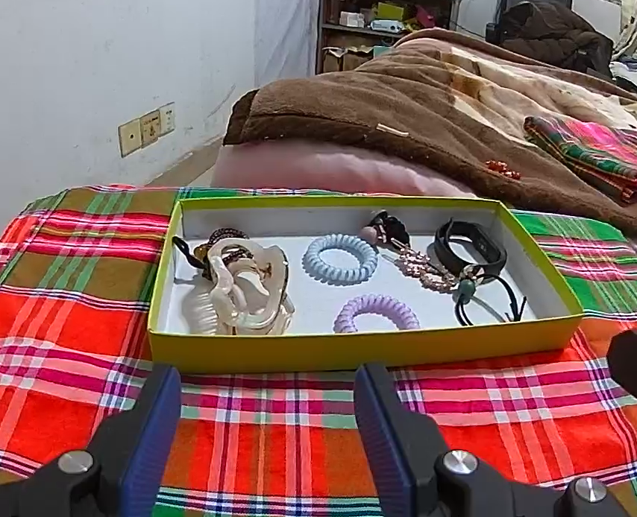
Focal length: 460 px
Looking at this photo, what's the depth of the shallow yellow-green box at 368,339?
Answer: It's roughly 248 mm from the lens.
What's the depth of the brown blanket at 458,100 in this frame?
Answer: 754 mm or so.
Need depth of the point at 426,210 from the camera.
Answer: Roughly 383 mm from the viewpoint.
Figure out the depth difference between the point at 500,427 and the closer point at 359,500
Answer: Approximately 38 mm.
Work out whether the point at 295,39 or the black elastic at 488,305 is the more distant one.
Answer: The point at 295,39, it's more distant.
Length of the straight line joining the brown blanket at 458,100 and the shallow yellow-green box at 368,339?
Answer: I'd say 639 mm.
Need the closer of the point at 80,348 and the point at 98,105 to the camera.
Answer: That's the point at 80,348.
